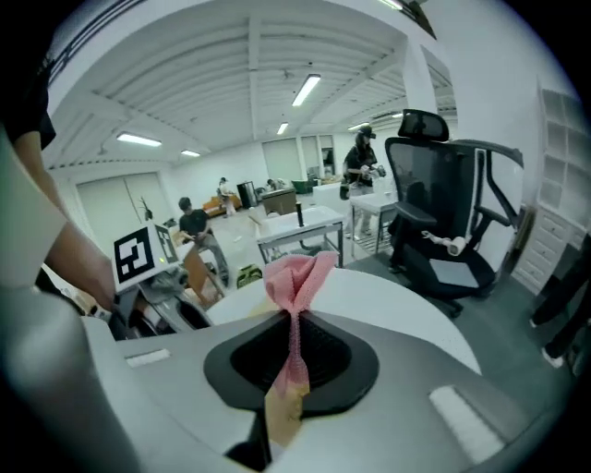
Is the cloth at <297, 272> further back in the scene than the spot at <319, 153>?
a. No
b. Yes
a

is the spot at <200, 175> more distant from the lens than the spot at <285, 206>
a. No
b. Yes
b

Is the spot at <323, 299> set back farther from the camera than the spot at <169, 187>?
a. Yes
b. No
b

